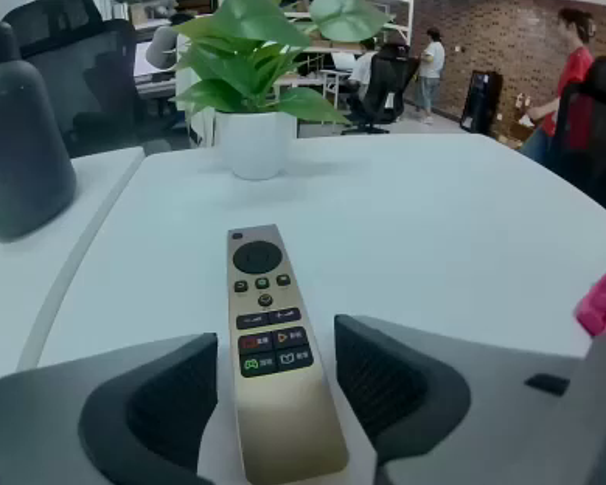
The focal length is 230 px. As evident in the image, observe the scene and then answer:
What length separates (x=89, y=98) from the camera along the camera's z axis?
432 mm

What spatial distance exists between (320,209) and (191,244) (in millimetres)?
130

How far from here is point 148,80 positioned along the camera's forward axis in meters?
1.72

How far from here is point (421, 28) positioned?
11.354ft

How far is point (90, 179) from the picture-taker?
0.24 metres

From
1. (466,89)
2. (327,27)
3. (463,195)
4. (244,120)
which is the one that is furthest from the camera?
(466,89)

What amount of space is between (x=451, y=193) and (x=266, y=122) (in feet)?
0.81

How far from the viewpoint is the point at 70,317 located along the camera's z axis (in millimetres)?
120

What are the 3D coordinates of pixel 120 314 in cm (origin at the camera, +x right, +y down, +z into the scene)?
(-12.2, 5.4, 13.2)

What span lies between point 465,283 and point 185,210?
0.27 metres

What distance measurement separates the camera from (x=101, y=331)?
0.12 m

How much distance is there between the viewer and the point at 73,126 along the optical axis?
1.472 ft

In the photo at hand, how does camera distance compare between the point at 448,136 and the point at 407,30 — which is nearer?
the point at 448,136

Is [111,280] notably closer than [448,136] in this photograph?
Yes

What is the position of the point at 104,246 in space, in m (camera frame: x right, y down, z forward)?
(-0.182, 0.010, 0.174)

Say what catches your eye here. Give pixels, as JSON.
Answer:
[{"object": "remote", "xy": [260, 282]}]

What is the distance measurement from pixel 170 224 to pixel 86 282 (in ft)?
0.30

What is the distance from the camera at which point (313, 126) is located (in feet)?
9.43
